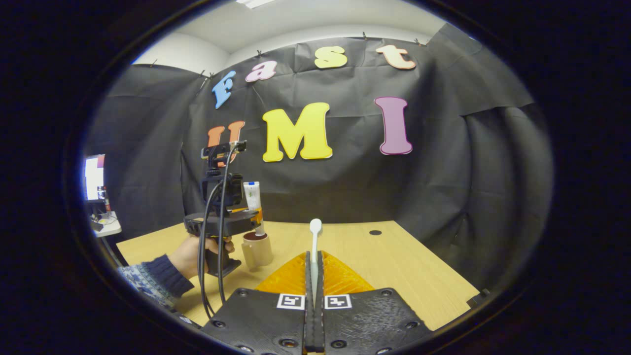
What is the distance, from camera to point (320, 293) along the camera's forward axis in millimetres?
75

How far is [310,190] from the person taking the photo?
76.2 centimetres

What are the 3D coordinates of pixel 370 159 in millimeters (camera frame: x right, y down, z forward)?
(239, -108, 661)

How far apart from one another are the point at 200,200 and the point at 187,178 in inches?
9.42

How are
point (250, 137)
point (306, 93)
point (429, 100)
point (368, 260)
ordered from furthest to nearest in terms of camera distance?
point (250, 137)
point (306, 93)
point (429, 100)
point (368, 260)

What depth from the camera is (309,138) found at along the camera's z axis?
0.731m

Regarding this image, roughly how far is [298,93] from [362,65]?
0.422m

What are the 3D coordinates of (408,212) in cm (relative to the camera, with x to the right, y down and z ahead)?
(45.4, 17.4, 67.0)

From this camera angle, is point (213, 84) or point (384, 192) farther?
point (213, 84)

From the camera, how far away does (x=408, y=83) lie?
549mm

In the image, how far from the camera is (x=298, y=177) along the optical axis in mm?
766

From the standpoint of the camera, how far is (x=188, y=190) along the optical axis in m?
0.928

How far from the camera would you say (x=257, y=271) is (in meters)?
0.347

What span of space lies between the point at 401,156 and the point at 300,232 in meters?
0.594

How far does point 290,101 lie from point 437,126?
2.495 ft

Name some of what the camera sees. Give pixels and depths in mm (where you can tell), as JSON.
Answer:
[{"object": "monitor", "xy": [93, 176]}, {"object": "dark patterned sleeve", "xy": [148, 276]}, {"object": "toothpaste", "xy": [252, 197]}, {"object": "cup", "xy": [257, 249], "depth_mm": 363}, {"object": "toothbrush", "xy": [314, 241]}, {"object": "small white table", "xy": [109, 226]}]

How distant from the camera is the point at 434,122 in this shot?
1.769ft

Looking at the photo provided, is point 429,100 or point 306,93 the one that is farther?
point 306,93
